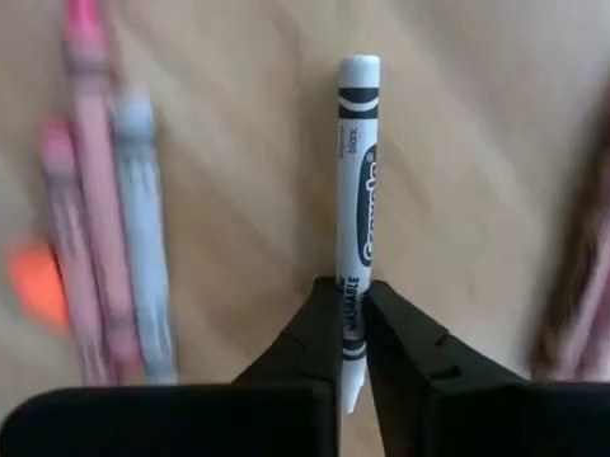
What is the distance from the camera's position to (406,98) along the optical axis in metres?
0.096

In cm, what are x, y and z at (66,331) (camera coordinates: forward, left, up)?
(11.8, 6.7, -2.9)

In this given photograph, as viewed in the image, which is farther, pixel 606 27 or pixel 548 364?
pixel 548 364

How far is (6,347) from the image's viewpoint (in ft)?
0.391

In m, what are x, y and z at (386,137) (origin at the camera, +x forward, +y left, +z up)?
(0.099, -0.020, 0.022)

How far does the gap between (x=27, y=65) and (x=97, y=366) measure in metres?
0.080

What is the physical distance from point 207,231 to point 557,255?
9.4cm

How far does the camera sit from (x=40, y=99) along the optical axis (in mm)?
96

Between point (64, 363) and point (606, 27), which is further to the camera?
point (64, 363)

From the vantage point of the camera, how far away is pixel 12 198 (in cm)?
10.4

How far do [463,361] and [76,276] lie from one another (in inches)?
3.70

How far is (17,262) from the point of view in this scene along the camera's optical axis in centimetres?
10.5

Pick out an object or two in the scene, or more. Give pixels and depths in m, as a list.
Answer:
- white crayon (359, 191): 0.090 m

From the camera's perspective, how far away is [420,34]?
3.58 inches

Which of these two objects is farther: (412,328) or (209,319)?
(209,319)

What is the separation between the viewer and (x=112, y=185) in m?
0.098

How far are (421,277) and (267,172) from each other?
0.164 ft

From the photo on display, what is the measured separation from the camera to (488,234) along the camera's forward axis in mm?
107
